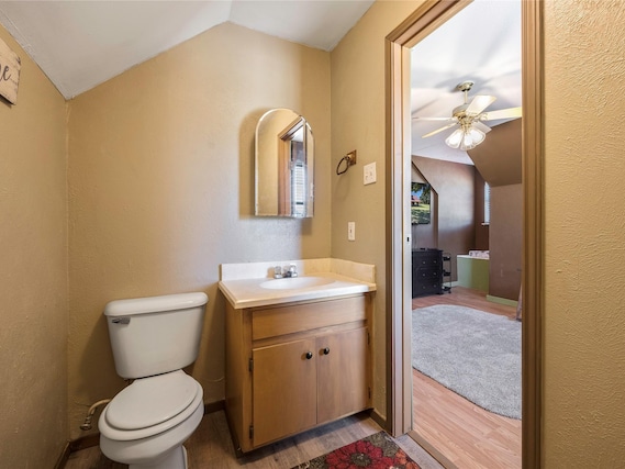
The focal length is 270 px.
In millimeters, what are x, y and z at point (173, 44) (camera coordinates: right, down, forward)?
(-804, -1098, 1588)

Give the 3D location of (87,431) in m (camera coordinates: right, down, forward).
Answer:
(-1.18, 1.03, 1.45)

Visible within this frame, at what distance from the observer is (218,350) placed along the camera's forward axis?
172cm

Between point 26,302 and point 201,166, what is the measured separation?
1.01 metres

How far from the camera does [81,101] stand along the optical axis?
1.43 metres

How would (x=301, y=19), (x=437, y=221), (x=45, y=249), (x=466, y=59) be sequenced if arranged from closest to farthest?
(x=45, y=249) < (x=301, y=19) < (x=466, y=59) < (x=437, y=221)

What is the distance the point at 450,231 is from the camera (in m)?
5.31

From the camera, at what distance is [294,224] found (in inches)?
76.0

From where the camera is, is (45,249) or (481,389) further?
(481,389)

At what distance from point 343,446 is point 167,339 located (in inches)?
41.6

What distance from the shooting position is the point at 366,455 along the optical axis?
4.35 feet

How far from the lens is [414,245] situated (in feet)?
16.3

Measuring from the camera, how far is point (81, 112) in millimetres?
1426

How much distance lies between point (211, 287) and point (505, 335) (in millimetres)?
2901

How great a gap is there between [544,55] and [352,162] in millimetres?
1050

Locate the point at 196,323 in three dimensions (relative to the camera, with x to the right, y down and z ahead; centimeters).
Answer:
(-63, 49, 150)

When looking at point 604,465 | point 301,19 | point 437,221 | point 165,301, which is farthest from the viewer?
point 437,221

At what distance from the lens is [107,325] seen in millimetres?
1490

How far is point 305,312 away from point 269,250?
61cm

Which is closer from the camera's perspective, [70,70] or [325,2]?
[70,70]

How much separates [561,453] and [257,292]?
4.03 ft

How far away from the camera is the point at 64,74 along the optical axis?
4.06 feet

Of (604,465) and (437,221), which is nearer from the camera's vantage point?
(604,465)
